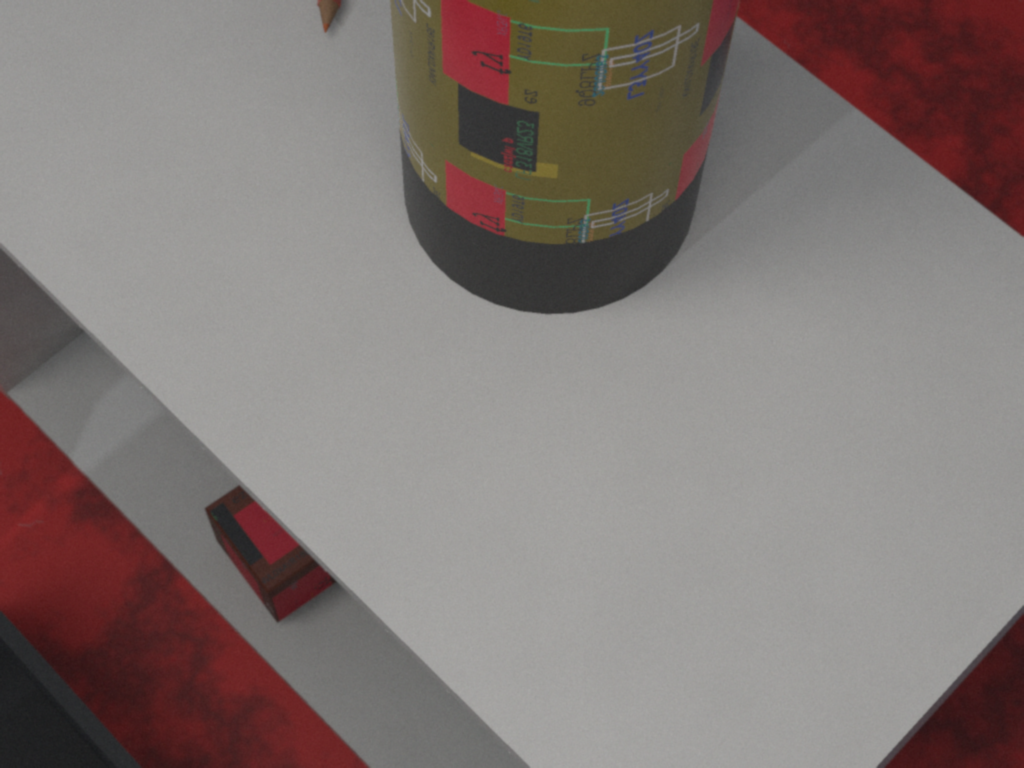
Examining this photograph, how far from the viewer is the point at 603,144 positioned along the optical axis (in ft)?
1.407

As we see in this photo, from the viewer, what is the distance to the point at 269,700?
692 millimetres

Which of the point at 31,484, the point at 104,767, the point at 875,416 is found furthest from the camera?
the point at 31,484

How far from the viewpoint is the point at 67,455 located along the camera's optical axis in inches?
28.79

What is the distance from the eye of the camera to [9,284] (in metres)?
0.690

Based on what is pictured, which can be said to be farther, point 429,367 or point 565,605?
point 429,367

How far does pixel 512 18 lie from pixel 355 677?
368 millimetres

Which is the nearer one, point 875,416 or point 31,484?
point 875,416

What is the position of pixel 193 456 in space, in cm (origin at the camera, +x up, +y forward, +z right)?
(-3.0, 73.2, -13.3)

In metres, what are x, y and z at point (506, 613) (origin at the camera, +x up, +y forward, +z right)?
(-0.061, 0.466, -0.001)

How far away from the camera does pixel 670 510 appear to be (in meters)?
0.479

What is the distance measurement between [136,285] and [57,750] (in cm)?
25.2

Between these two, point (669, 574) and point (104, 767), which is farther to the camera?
point (104, 767)

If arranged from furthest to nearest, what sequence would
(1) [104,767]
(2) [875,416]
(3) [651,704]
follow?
(1) [104,767] > (2) [875,416] > (3) [651,704]

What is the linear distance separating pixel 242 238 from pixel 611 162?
0.131 metres

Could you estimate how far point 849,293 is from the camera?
511mm

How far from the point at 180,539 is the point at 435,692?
123 millimetres

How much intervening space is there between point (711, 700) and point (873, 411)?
98mm

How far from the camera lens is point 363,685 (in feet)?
2.263

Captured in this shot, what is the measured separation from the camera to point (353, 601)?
0.705m

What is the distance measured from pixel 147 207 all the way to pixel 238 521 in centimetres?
19.2

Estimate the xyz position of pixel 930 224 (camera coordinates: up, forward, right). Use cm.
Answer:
(4.8, 52.1, 12.5)

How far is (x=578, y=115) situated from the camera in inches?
16.38
